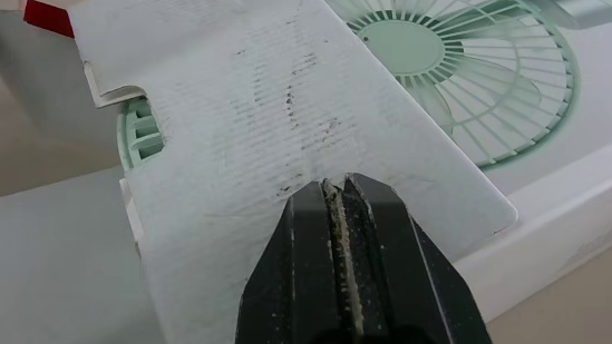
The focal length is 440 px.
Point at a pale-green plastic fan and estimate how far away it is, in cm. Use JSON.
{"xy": [138, 134], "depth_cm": 12.5}
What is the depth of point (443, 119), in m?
0.123
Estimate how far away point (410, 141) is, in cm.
11.4
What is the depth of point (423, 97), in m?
0.128
